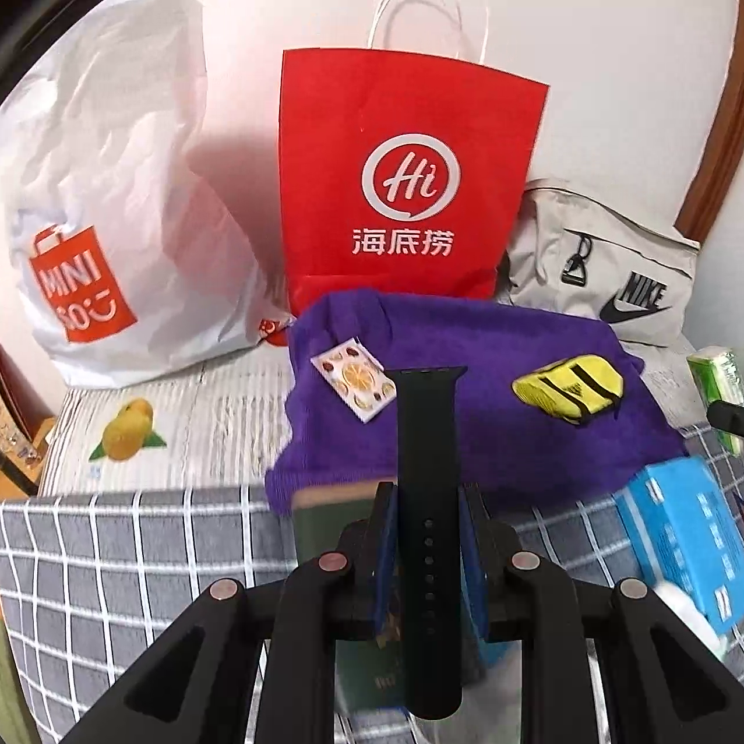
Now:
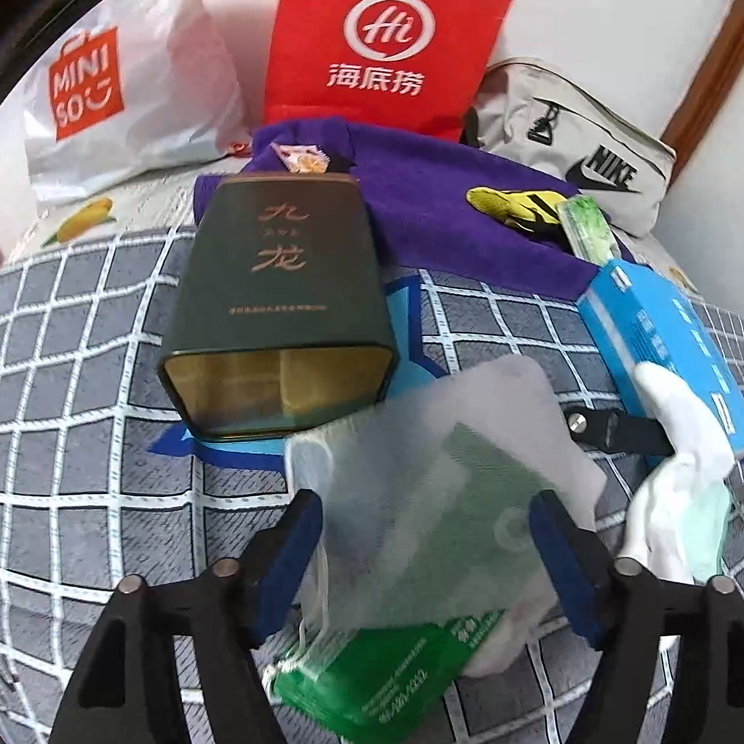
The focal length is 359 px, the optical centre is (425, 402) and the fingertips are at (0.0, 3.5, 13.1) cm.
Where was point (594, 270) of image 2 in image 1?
[632, 470]
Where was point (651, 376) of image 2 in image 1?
[669, 593]
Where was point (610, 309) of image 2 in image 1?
[643, 514]
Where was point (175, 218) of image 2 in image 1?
[230, 448]
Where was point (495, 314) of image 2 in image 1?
[545, 542]
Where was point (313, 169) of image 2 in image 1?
[360, 382]
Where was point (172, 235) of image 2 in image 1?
[245, 504]
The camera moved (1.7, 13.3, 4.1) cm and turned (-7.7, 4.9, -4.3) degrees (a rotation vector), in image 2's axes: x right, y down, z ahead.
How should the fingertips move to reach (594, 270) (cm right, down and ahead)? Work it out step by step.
Match in image 1: (632, 470)
Lens distortion: too large to triangulate
Estimated depth ~ 23.4 cm
Right of the camera ~ 12.6 cm
Down from the camera ~ -9.9 cm
From the fingertips = (right, down, depth) - fingertips = (12.6, -9.9, 23.4) - (0.0, 3.5, 13.1) = (12.6, -13.4, 10.3) cm
Between the fingers? no
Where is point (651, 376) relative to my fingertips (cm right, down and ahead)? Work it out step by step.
Match in image 1: (669, 593)
Lens distortion: too large to triangulate
Estimated depth ~ 16.5 cm
Right of the camera ~ 12.1 cm
Down from the camera ~ -1.4 cm
From the fingertips = (right, down, depth) - fingertips = (12.1, -1.4, 16.5) - (0.0, 3.5, 13.1) = (12.1, -4.9, 3.4) cm
Between the fingers? no
